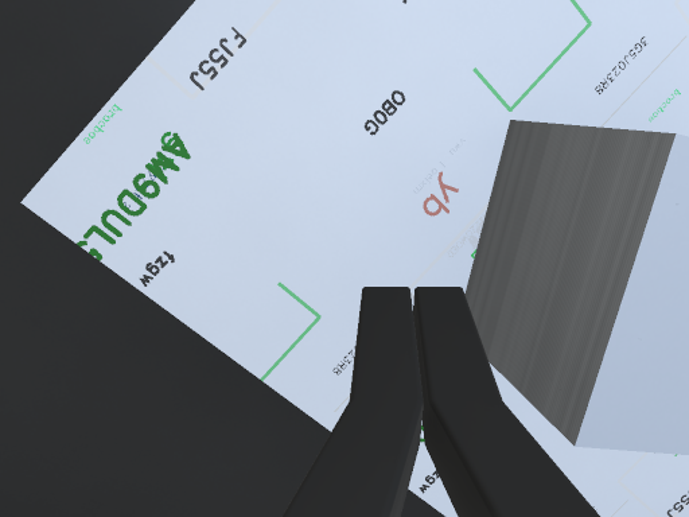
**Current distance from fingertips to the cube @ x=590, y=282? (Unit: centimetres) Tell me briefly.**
approx 3.4 centimeters

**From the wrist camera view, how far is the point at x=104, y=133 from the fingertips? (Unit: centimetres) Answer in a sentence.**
It's 7.2 centimeters.

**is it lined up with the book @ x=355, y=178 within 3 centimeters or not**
Yes

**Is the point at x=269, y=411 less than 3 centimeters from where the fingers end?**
No

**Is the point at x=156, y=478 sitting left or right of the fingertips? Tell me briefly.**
Confirmed: left.

